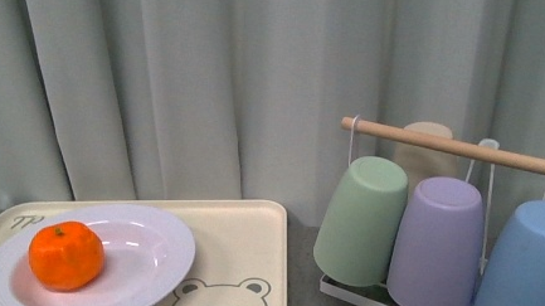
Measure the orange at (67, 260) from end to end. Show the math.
Real span ≈ 7.1 cm
Edges: (55, 224), (76, 287)
Apparent span = √((76 − 55)² + (287 − 224)²) = 66 px
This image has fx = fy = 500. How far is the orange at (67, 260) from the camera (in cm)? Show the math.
Depth = focal length × real span ÷ apparent span = 500 × 7.1 ÷ 66 = 53.8 cm
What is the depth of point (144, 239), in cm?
60.9
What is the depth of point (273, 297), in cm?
53.3
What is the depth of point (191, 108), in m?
0.602
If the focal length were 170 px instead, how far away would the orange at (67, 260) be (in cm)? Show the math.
Depth = focal length × real span ÷ apparent span = 170 × 7.1 ÷ 66 = 18.3 cm
